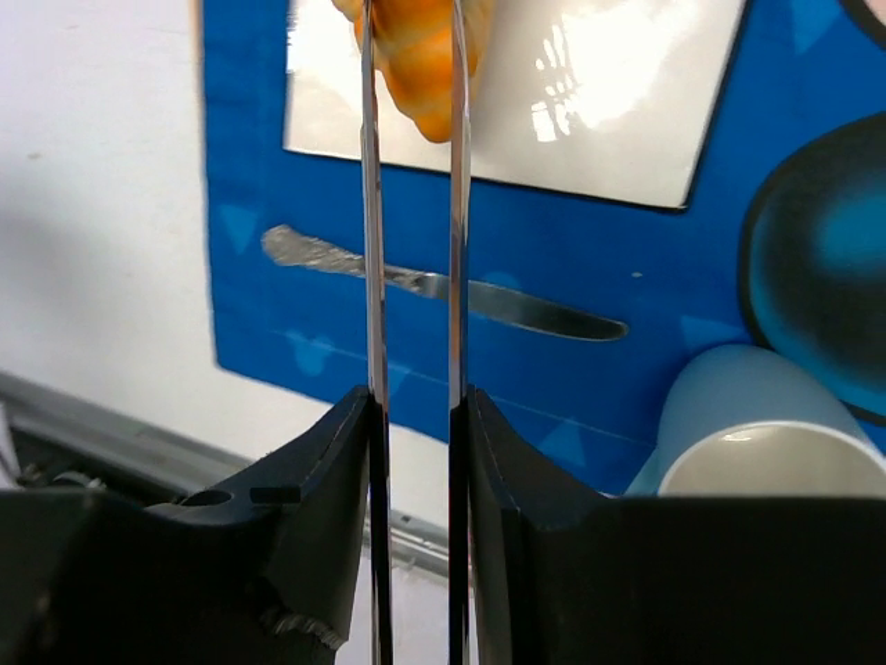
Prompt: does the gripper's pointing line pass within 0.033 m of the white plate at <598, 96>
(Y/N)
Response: N.

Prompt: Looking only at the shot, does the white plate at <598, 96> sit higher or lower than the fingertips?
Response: Higher.

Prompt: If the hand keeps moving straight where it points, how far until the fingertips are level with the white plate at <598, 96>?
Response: Roughly 16.1 cm.

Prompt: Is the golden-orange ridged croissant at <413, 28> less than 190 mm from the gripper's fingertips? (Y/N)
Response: Y.

